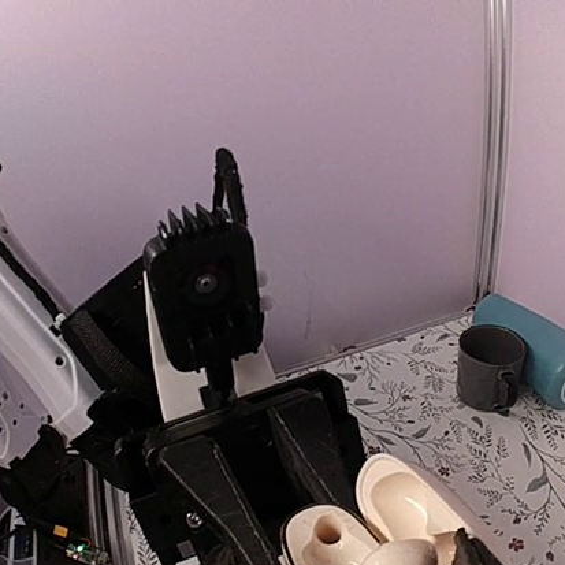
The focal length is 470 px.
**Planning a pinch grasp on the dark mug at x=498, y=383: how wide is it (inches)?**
The dark mug at x=498, y=383: about 3.3in.

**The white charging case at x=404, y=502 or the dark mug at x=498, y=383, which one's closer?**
The white charging case is closer to the camera.

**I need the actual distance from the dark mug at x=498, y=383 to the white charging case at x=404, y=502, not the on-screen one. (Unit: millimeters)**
The distance is about 495mm.

